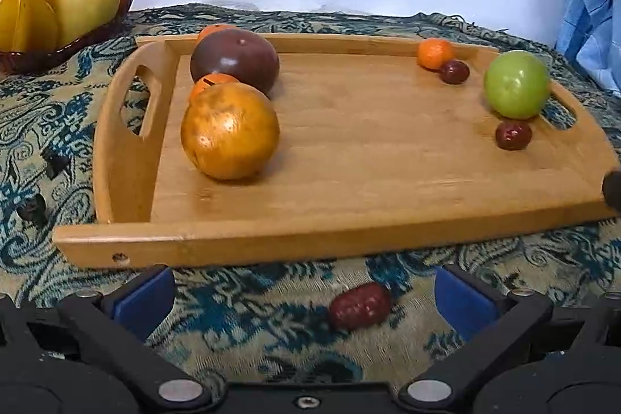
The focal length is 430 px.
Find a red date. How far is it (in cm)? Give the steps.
Position in the image: (364, 305)
Edges: (328, 318), (390, 297)
Size in pixels = sqrt((390 - 328)^2 + (318 - 297)^2) = 65 px
Physical size: about 2.8 cm
Distance from the camera = focal length * physical size / size in pixels = 430 * 2.8 / 65 = 18.5 cm
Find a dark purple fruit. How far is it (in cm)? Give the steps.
Position in the image: (235, 52)
Edges: (194, 51), (279, 66)
Size in pixels = sqrt((279 - 194)^2 + (66 - 51)^2) = 86 px
Physical size: about 6.3 cm
Distance from the camera = focal length * physical size / size in pixels = 430 * 6.3 / 86 = 31.5 cm
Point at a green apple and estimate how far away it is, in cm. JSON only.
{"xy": [516, 82], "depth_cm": 30.1}
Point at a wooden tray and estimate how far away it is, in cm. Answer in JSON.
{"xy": [386, 159], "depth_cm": 26.9}
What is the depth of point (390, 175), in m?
0.257
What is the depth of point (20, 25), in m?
0.328
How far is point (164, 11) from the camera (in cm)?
53.9
